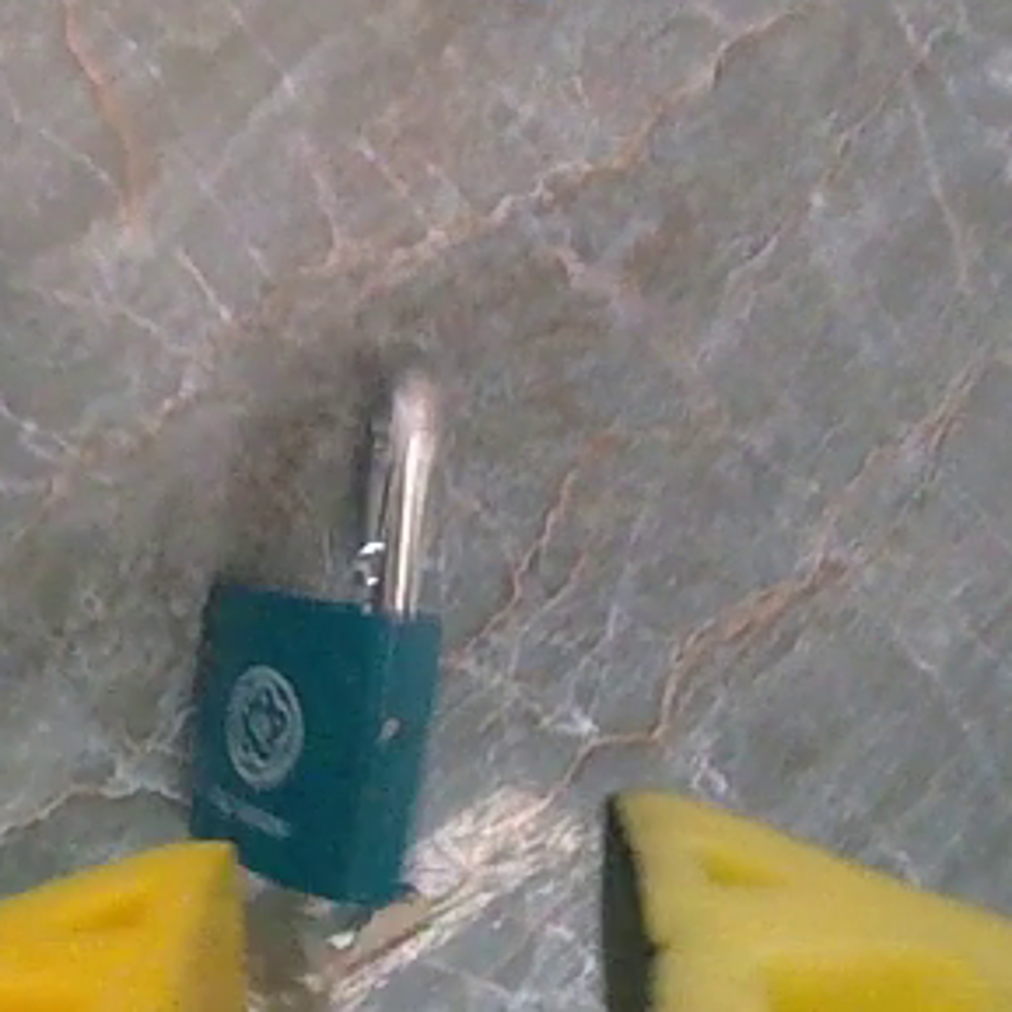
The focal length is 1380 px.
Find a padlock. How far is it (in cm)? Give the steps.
Pixel: (320, 684)
Endpoints: (205, 616), (437, 645)
Apparent size = √((437 - 205)² + (645 - 616)²) = 234 px
True size ≈ 2.3 cm
Distance from the camera = focal length · true size / apparent size = 1380 · 2.3 / 234 = 13.6 cm
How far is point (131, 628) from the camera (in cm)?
13.1
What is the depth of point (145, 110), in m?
0.130
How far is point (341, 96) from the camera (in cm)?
13.8
